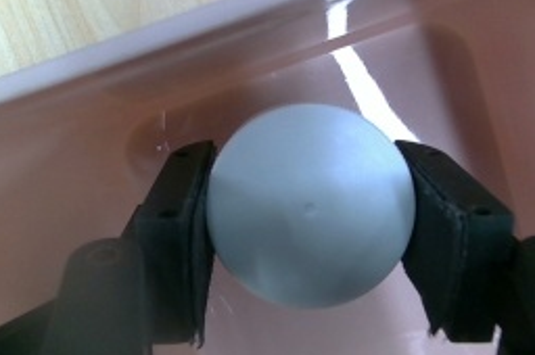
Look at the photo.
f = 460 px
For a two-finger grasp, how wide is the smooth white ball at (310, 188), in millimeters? 40 millimeters, roughly.
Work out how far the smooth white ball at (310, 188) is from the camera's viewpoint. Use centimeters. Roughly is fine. It's 8 centimeters away.
